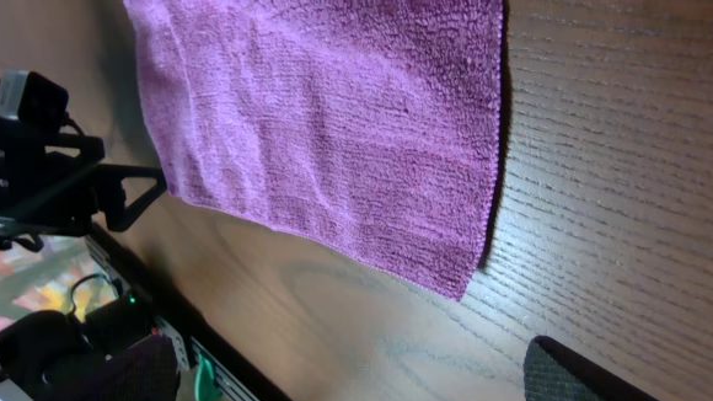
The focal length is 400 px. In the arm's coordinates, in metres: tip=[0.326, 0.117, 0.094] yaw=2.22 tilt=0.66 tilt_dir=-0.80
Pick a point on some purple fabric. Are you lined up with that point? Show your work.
Purple fabric: pixel (320, 102)
Where the gripper would land, going straight down: (502, 205)
Gap right in the picture ≈ -0.102 m
Gap up in the picture ≈ 0.029 m
Picture right, in the arm's axes = (cos(yaw), sin(yaw)) = (cos(2.22), sin(2.22)) = (-0.605, 0.797)
Picture up, in the arm's axes = (-sin(yaw), cos(yaw)) = (-0.797, -0.605)
Move = gap right × picture right + gap up × picture up = -0.102 × (-0.605, 0.797) + 0.029 × (-0.797, -0.605) = (0.039, -0.099) m
Goal = tip + move = (0.326, 0.117) + (0.039, -0.099) = (0.365, 0.018) m
Length of the move = √(0.039² + (-0.099)²) = 0.106 m
Lined up (within 0.02 m)? 0.106 ≥ 0.02, so no
